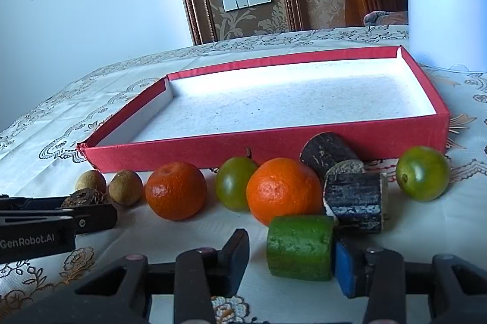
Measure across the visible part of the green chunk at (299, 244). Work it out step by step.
True size ≈ 3.1 cm
Edge pixels: (298, 279), (301, 215)
Apparent size = √((301 - 298)² + (279 - 215)²) = 64 px
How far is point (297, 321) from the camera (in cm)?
13.3
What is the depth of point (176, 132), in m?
0.330
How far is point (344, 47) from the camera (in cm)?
51.2
